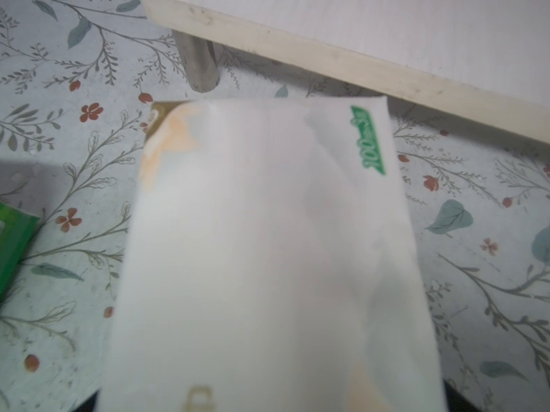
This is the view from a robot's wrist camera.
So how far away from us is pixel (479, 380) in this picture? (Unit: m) 0.121 m
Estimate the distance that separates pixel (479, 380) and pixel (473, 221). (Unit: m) 0.086 m
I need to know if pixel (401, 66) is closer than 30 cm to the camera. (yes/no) Yes
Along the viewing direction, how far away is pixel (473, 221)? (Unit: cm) 15.5 cm
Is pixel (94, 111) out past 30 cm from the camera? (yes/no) No
